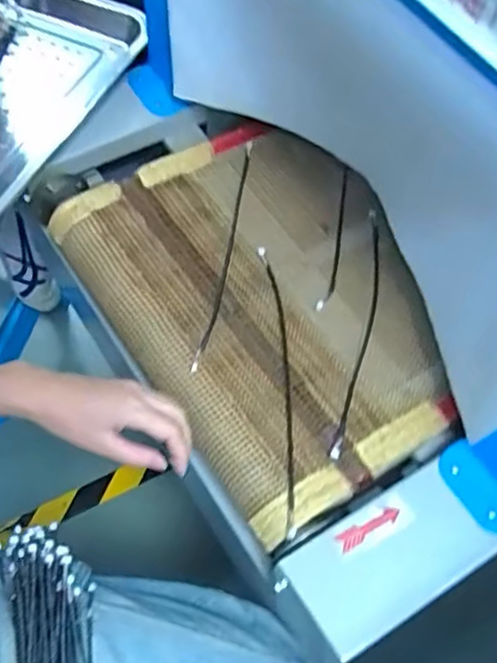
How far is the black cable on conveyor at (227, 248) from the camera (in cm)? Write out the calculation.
Opposite edges: (252, 140), (198, 370)
True size ~ 22.9 cm
Size in the image = sqrt((252 - 198)**2 + (370 - 140)**2) = 236 px
Focal length ~ 640 px
Depth = focal length * true size / size in the image = 640 * 22.9 / 236 = 62.1 cm
